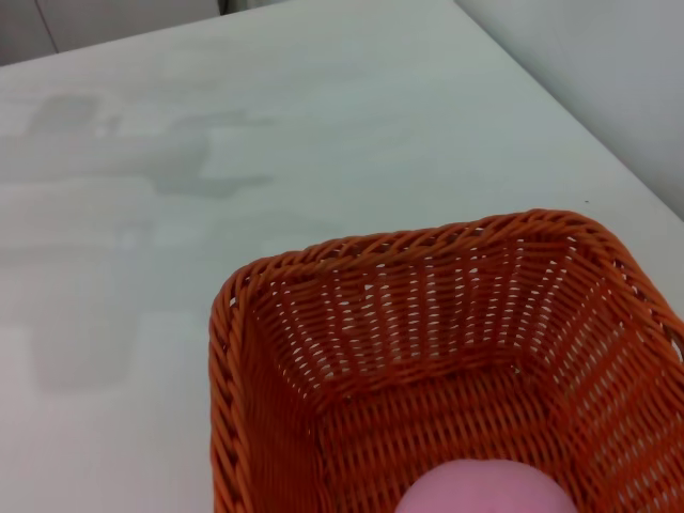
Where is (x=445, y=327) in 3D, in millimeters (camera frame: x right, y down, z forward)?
(53, 39, 358)

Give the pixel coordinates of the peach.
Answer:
(485, 494)

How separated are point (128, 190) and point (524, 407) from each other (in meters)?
0.359

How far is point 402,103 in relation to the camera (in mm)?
598

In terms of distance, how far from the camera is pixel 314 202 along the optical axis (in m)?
0.516

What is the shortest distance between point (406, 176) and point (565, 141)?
0.138 metres

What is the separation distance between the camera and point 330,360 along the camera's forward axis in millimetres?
356

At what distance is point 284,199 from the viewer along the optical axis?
520 millimetres

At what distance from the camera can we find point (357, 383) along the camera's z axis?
14.53 inches

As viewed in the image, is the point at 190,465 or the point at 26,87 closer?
the point at 190,465

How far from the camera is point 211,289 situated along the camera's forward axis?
0.458m

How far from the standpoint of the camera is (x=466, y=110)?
58.3 centimetres

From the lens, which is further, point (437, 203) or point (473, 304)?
point (437, 203)

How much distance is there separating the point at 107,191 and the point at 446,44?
1.184ft

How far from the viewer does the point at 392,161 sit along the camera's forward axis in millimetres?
543

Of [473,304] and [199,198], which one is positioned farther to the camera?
[199,198]

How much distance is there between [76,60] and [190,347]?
0.410 meters

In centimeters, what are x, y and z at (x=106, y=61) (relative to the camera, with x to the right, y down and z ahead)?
(-25.2, -20.4, 67.9)
